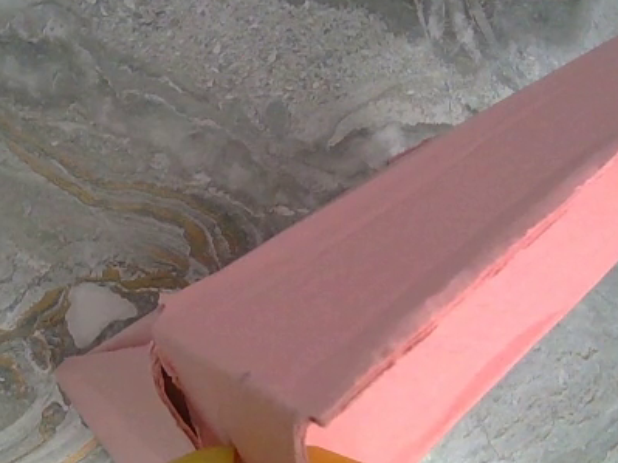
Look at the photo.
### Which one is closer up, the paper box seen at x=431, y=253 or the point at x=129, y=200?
The paper box seen at x=431, y=253

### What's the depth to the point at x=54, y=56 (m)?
0.186 m

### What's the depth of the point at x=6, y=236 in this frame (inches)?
6.7 in

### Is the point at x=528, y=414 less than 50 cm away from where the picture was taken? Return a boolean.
True

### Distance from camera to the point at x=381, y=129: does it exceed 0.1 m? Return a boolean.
True

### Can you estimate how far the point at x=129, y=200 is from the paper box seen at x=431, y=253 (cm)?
13.3 cm

